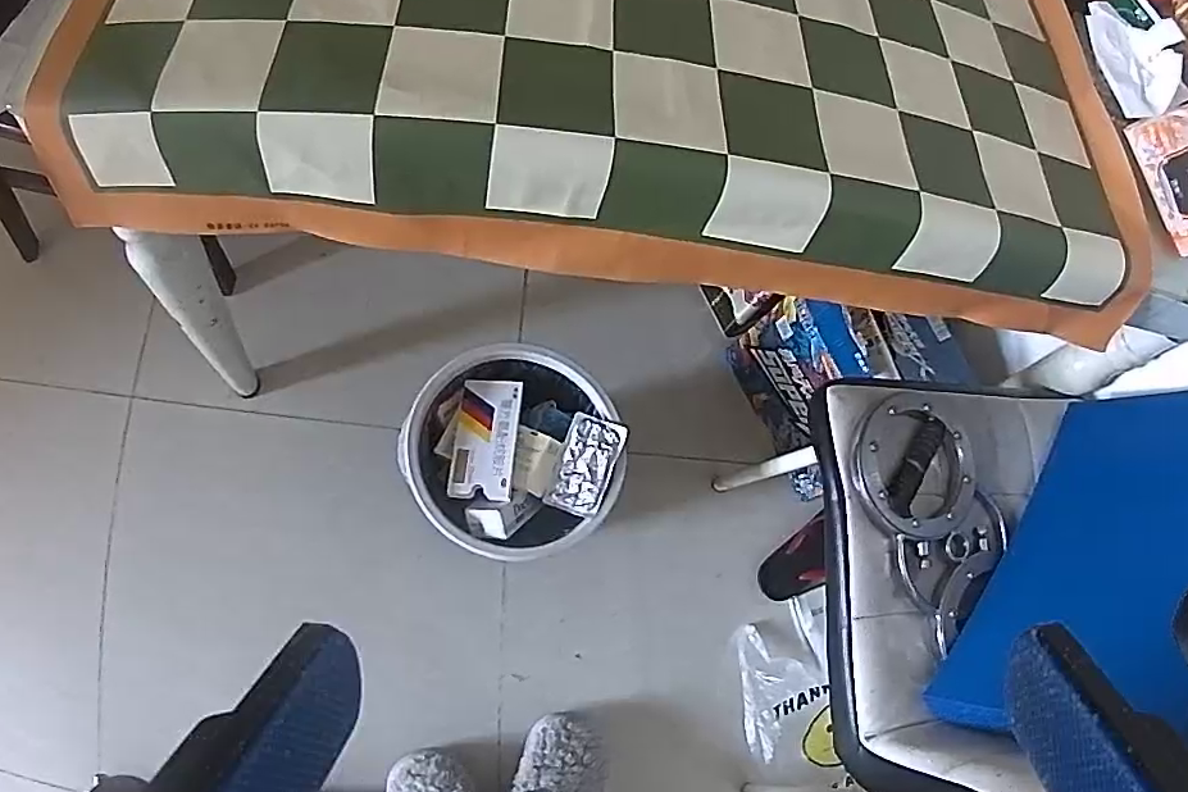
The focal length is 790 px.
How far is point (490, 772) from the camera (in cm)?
98.8
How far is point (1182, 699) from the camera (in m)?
0.518
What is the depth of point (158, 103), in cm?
38.2
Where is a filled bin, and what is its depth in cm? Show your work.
Location: (432, 486)
Edges: (454, 359), (573, 543)
Span in pixels = √((573 - 454)² + (543 - 359)²) = 219 px
Actual span ≈ 25.2 cm
Distance = focal length × actual span / span in pixels = 790 × 25.2 / 219 = 90.9 cm
